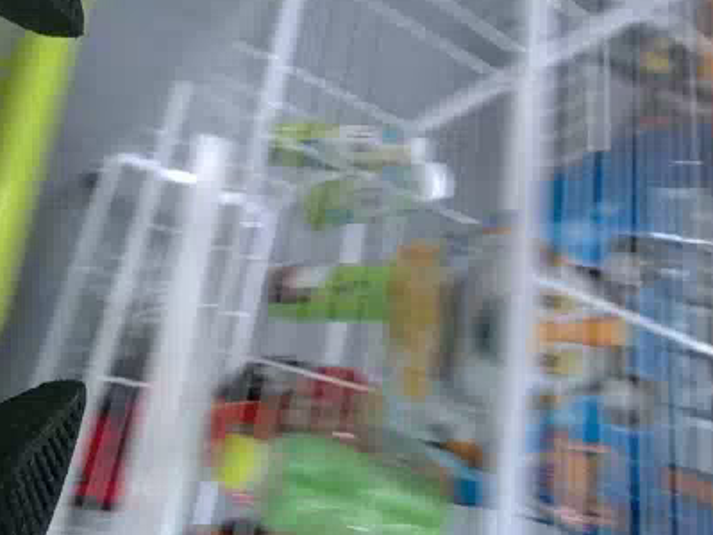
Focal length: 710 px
Question: How far back from the lens is the spot at (578, 480) in cm? A rough figure will do.
Answer: 39 cm

Question: Is the spot at (508, 407) further away from the camera than the spot at (427, 160)?
Answer: No

Question: Find the depth of the spot at (411, 419). I need it in cm. A rough figure will do.
Answer: 48 cm

Question: Where along the depth axis is the spot at (544, 344), counting from the camera in cm? A rough figure will do.
Answer: 43 cm

Question: Depth estimate for the spot at (533, 458), please. I need it in cm. A rough figure will do.
Answer: 41 cm

Question: I need to know if the spot at (685, 219) is closer than 20 cm to the camera.
Answer: No

